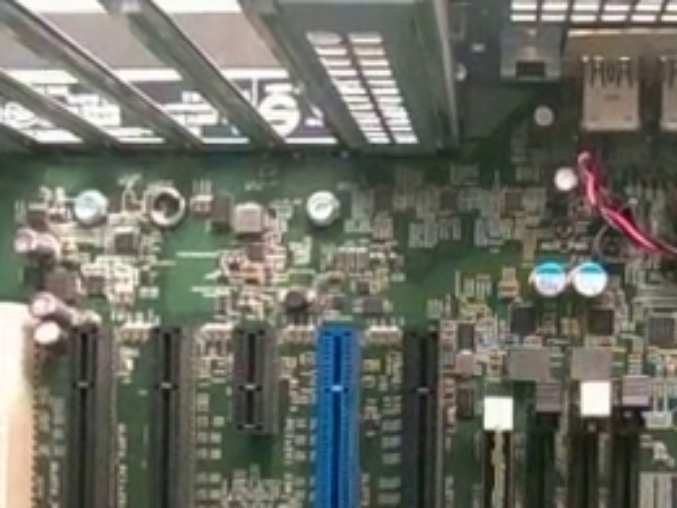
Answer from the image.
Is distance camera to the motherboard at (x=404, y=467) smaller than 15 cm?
No
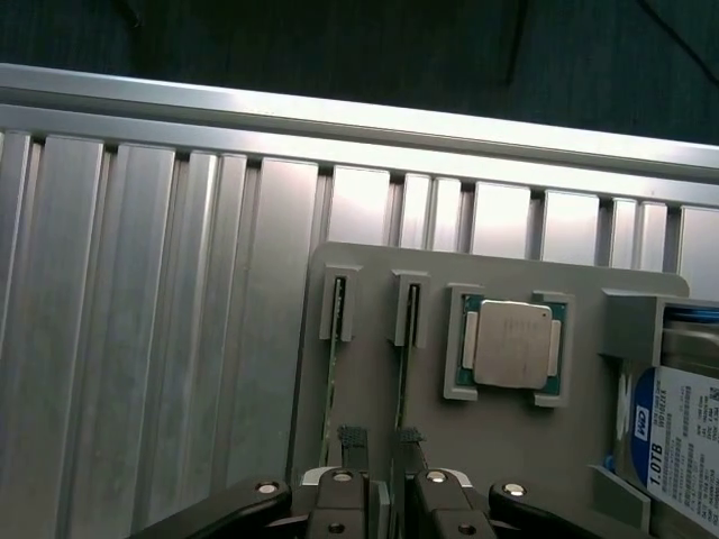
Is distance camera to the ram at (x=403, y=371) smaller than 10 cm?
No
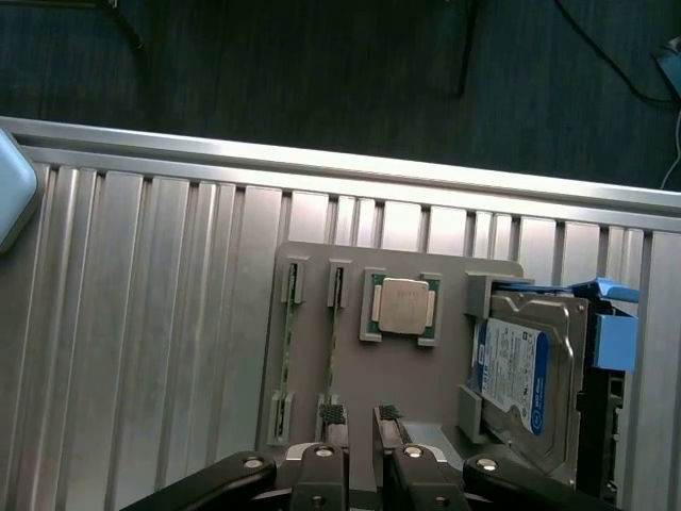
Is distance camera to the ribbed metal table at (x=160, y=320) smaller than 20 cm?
No
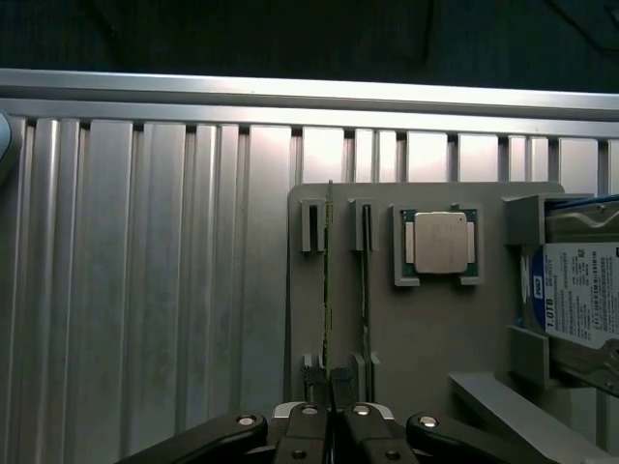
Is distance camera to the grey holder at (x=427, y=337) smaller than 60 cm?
Yes
